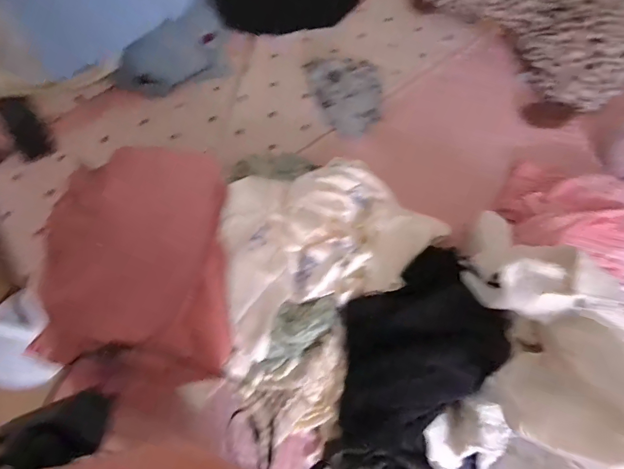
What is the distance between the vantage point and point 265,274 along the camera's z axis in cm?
67.7

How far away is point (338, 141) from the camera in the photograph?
914mm

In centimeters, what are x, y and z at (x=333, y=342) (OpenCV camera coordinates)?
(3.9, 19.8, 68.3)

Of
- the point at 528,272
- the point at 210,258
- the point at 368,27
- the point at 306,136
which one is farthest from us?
the point at 368,27

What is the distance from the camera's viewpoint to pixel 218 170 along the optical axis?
0.830 m

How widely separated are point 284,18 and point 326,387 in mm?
986

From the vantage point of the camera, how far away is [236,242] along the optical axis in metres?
0.671

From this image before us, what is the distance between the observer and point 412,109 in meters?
1.000

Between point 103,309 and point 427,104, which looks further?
point 427,104

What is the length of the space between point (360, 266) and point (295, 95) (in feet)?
1.660

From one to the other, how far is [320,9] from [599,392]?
43.92 inches

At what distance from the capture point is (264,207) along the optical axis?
0.705 m

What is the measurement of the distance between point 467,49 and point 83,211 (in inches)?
40.65

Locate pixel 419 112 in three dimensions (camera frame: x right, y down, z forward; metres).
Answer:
(0.291, -0.330, 1.003)

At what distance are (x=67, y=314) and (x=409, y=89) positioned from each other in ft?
3.048

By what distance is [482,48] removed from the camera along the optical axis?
3.342 ft

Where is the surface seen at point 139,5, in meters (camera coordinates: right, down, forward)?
(-0.476, -0.630, 1.022)

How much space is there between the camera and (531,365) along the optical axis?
1.975 feet

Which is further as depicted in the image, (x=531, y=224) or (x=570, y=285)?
(x=531, y=224)

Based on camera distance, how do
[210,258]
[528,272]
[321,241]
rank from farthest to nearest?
[321,241] > [210,258] > [528,272]

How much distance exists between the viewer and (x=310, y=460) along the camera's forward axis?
67.5 cm

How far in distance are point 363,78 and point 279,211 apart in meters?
0.451

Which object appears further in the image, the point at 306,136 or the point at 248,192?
the point at 306,136
